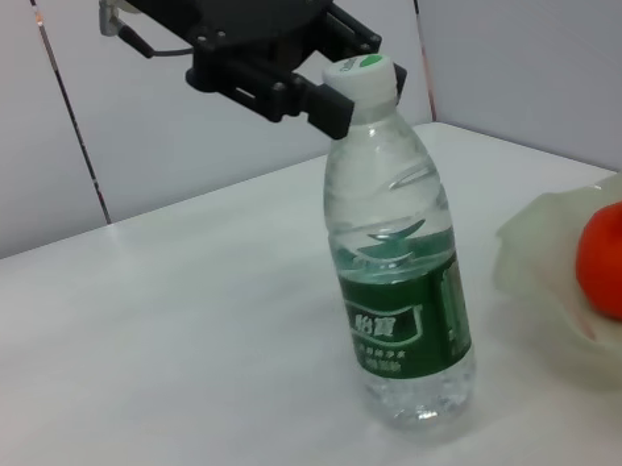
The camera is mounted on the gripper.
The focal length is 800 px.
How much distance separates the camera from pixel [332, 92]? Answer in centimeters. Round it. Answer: 36 cm
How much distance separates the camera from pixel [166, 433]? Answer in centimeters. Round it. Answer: 47 cm
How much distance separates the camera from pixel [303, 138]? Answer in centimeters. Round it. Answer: 93 cm
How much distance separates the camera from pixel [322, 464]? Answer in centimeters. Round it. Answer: 41 cm
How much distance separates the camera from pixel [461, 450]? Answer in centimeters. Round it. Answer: 40 cm
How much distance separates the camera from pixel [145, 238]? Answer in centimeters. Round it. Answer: 81 cm
